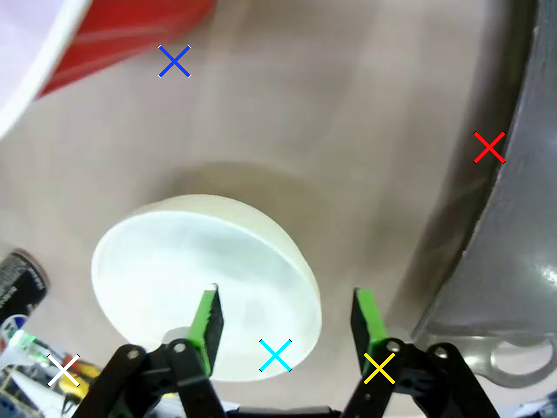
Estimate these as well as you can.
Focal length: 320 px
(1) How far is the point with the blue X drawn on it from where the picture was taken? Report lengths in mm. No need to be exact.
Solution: 128 mm
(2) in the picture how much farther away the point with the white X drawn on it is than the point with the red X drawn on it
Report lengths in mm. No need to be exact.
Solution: 386 mm
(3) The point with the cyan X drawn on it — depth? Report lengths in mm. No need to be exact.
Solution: 157 mm
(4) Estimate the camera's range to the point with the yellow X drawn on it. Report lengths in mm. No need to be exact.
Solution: 85 mm
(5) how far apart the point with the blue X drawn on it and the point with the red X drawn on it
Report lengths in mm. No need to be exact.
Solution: 160 mm
